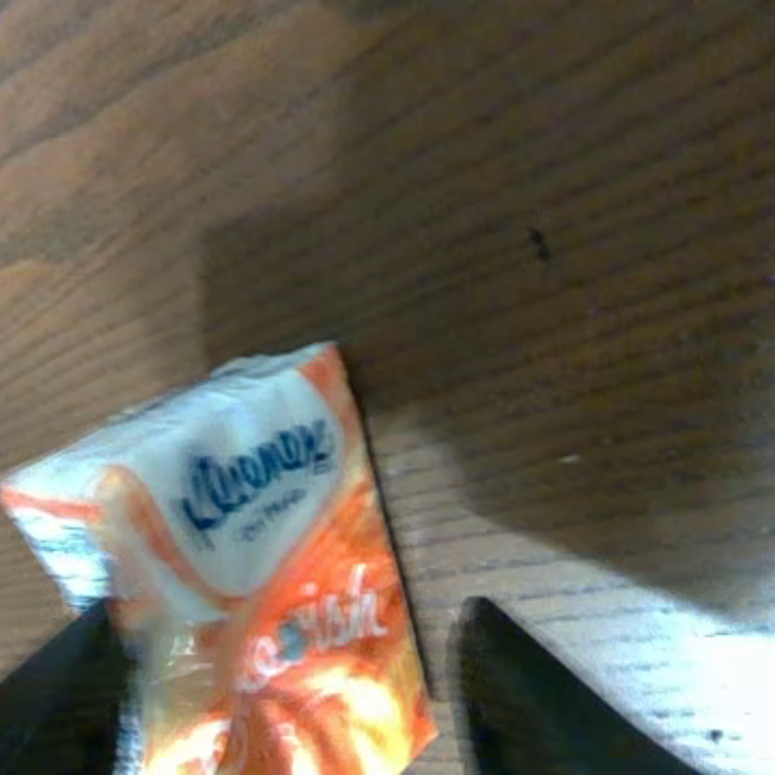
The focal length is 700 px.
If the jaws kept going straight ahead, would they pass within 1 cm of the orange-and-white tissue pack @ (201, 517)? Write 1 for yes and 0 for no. 0
